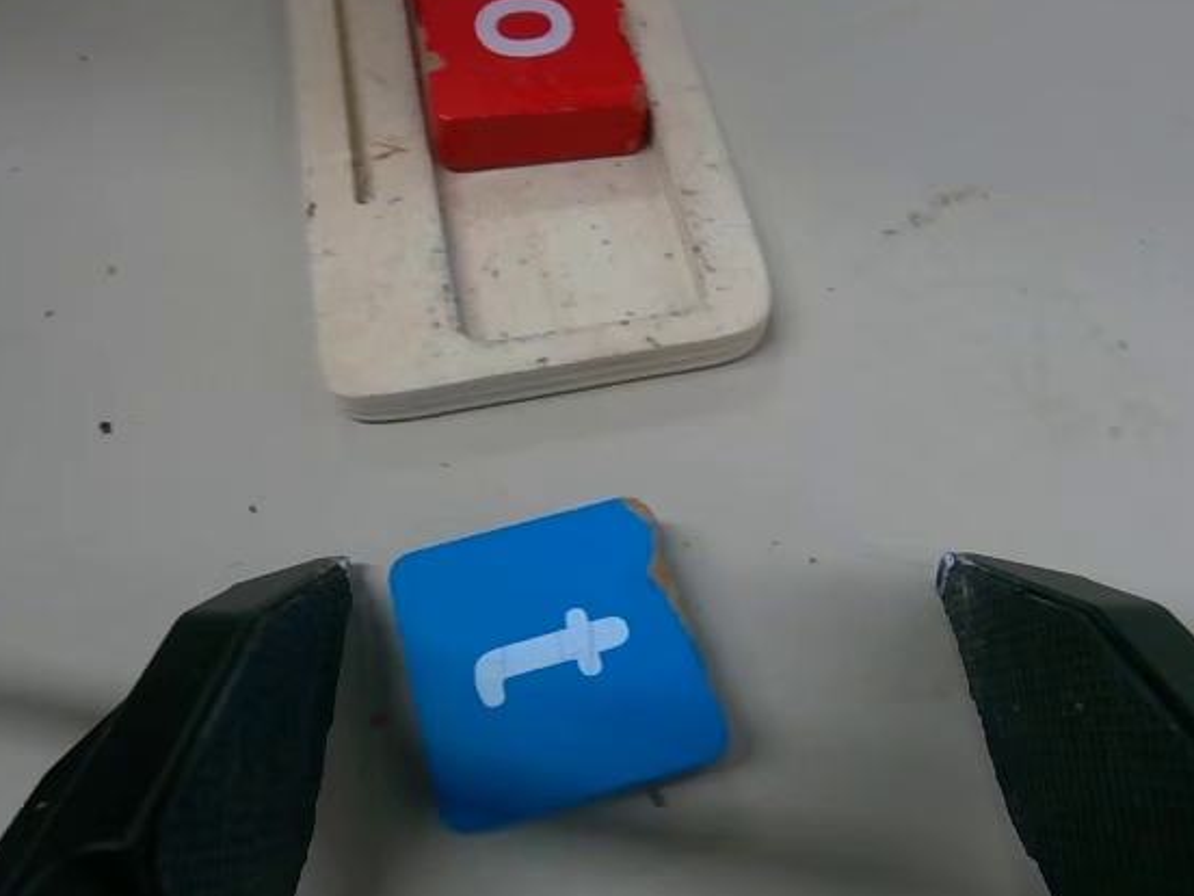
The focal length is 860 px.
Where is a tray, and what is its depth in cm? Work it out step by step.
Location: (537, 334)
Endpoints: (309, 201), (728, 159)
Size in pixels = √((728 − 309)² + (201 − 159)²) = 421 px
Physical size ≈ 6.0 cm
Depth = focal length × physical size / size in pixels = 860 × 6.0 / 421 = 12.3 cm
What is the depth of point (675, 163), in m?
0.12
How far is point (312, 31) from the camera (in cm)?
13.4
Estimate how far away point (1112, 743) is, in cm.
7.1
